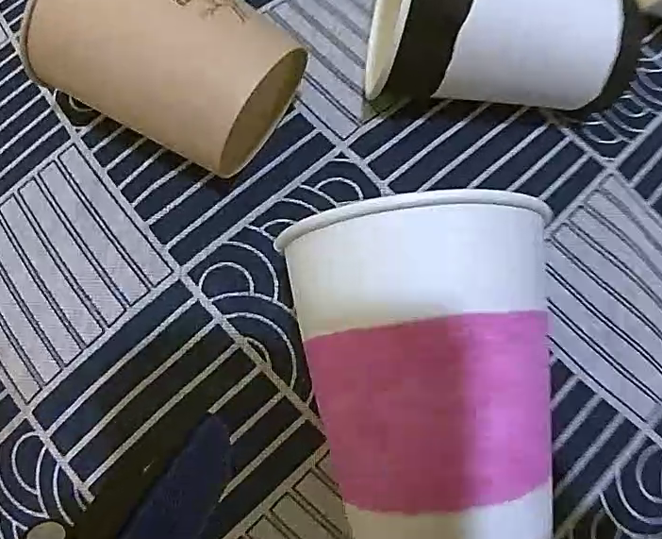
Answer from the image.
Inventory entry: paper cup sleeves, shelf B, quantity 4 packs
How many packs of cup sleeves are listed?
4 packs
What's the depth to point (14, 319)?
Roughly 19.0 cm.
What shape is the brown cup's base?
Round
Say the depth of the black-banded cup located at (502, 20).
Roughly 16.2 cm.
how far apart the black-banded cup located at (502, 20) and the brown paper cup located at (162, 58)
Roughly 10.5 cm.
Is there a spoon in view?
No
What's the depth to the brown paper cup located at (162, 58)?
Roughly 16.5 cm.
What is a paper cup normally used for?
Holding drinks
